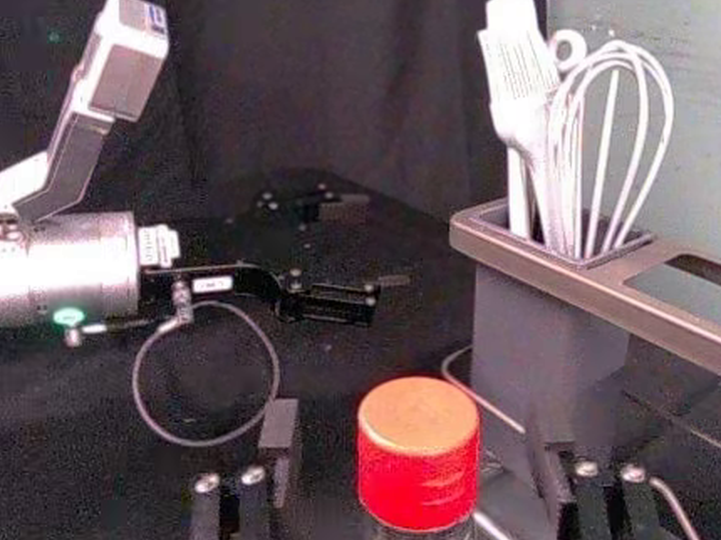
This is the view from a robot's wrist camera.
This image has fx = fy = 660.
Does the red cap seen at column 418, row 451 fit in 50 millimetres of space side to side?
yes
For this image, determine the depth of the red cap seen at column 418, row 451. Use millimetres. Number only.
147
